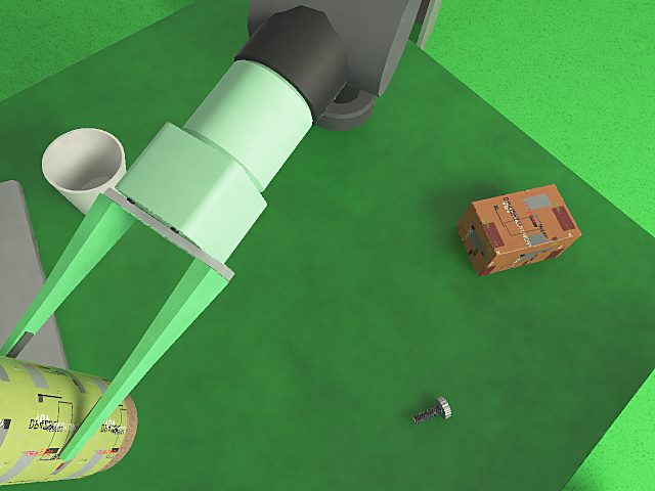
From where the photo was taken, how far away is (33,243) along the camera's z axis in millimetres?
649

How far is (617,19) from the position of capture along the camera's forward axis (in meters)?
2.084

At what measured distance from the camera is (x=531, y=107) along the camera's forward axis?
1.843 meters

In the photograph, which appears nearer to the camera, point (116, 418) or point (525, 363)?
point (116, 418)

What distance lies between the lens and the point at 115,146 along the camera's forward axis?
0.652m

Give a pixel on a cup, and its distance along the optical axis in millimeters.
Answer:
(84, 165), 682 millimeters

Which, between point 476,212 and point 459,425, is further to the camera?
point 476,212

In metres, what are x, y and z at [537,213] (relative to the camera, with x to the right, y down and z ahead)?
(0.257, -0.039, 0.676)

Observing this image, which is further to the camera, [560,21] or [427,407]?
[560,21]

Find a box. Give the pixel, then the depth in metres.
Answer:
[517,229], 0.662 metres

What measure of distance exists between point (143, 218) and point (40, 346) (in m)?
0.368

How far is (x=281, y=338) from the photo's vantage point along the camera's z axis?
0.640m

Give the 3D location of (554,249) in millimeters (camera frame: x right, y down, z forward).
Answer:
(283, 4, 689)

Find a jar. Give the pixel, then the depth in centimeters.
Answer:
(52,419), 27.6 centimeters

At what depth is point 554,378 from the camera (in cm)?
65.1

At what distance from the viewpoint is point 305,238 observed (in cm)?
70.1

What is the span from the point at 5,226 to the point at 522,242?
0.613 metres

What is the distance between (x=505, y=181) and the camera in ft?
2.531

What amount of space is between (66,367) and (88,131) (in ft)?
0.884

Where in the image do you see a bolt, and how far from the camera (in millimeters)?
[434, 411], 603 millimeters

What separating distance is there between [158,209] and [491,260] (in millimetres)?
464
